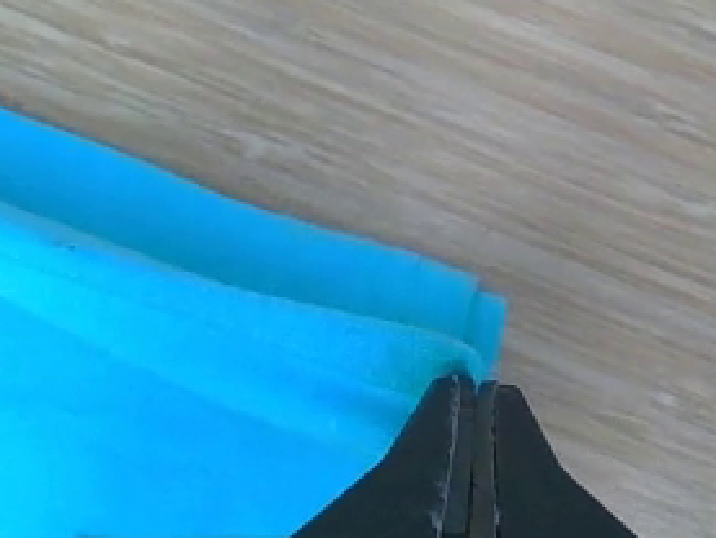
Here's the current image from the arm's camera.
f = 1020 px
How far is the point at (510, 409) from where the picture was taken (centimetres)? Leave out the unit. 12.9
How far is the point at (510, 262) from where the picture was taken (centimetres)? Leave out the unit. 21.4
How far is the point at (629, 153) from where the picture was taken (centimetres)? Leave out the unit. 21.5
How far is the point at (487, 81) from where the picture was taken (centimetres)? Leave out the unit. 22.1
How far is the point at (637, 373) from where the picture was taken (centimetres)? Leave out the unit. 20.7
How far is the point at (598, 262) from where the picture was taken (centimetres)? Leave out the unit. 21.2
